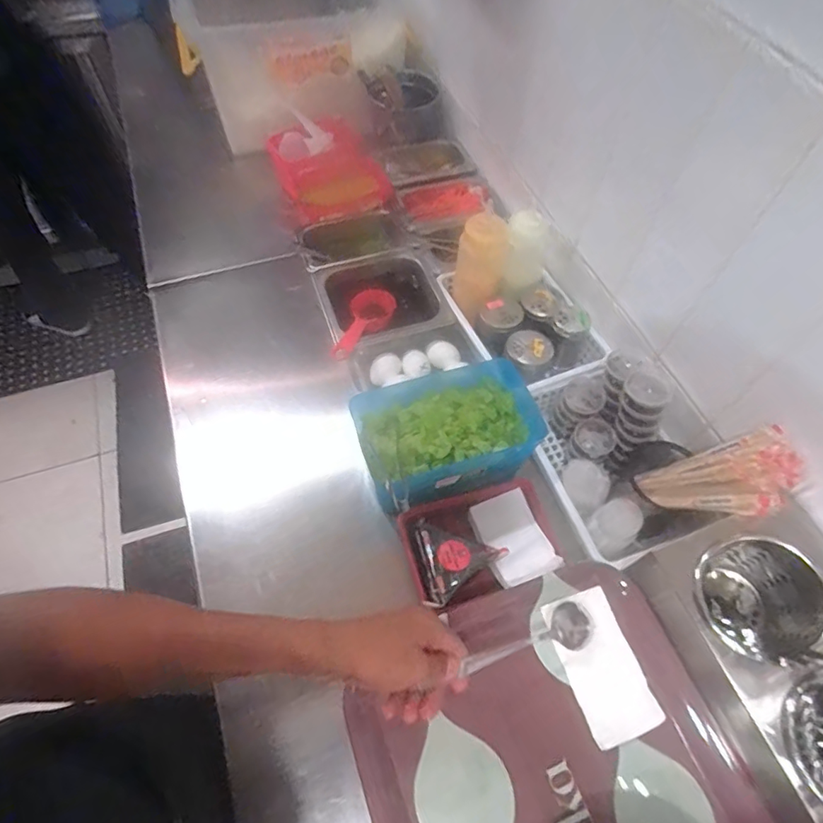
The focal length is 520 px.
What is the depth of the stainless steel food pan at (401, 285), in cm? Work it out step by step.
Opposite edges: (323, 311), (437, 284)
True span ≈ 18.1 cm
Apparent span = sqrt((437 - 323)^2 + (311 - 284)^2) = 117 px
Depth = focal length * true span / apparent span = 520 * 18.1 / 117 = 80.4 cm
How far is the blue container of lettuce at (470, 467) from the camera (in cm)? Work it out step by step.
Opposite edges: (367, 464), (540, 411)
True span ≈ 22.9 cm
Apparent span = sqrt((540 - 367)^2 + (464 - 411)^2) = 181 px
Depth = focal length * true span / apparent span = 520 * 22.9 / 181 = 65.8 cm
